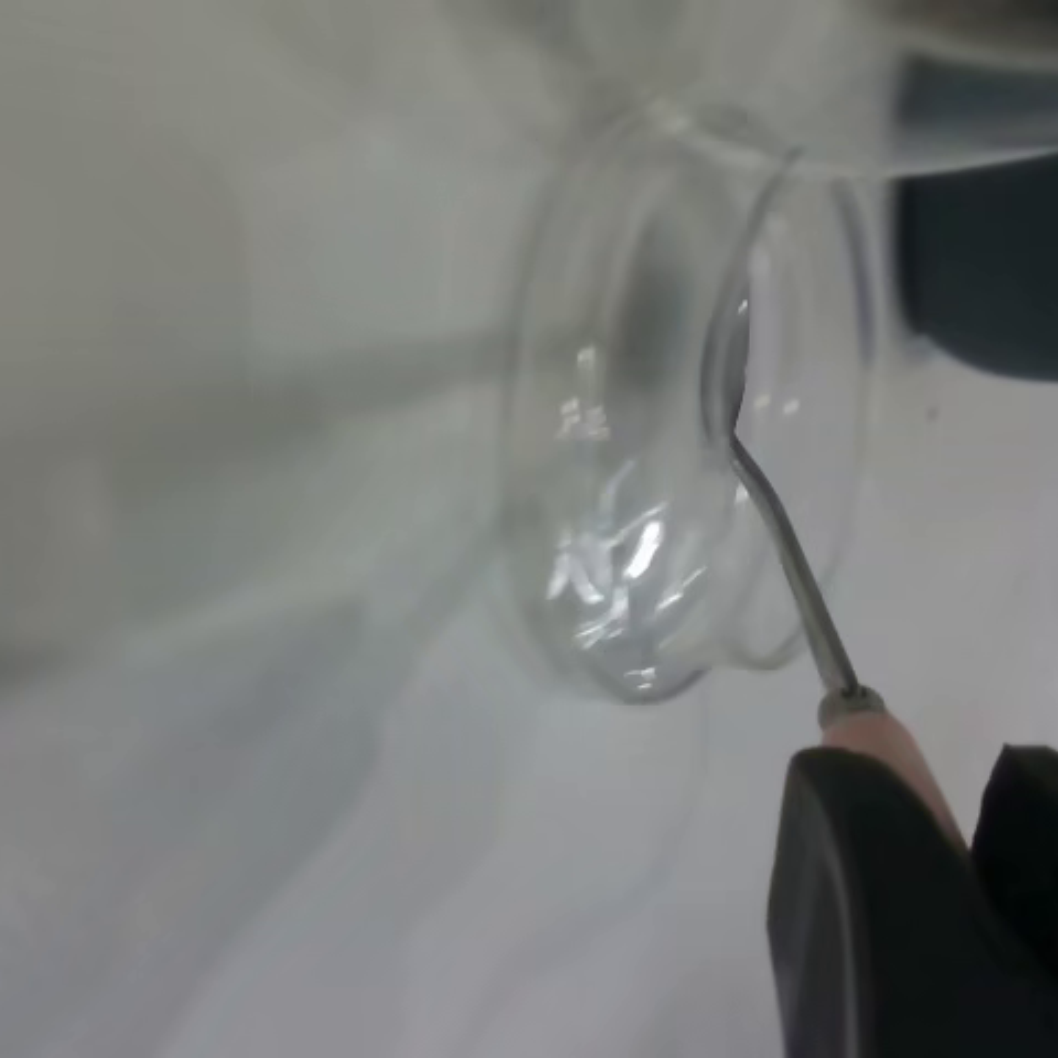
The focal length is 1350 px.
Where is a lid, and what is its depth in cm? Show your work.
Pixel: (660, 417)
Opposite edges: (648, 704), (722, 114)
Size in pixels = sqrt((722 - 648)**2 + (704 - 114)**2) = 595 px
Actual size ~ 9.9 cm
Distance = focal length * actual size / size in pixels = 1350 * 9.9 / 595 = 22.5 cm
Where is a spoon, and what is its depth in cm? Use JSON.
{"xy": [781, 541], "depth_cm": 27.8}
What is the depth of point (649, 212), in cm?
20.1
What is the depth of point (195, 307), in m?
0.129
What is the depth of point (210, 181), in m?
0.129
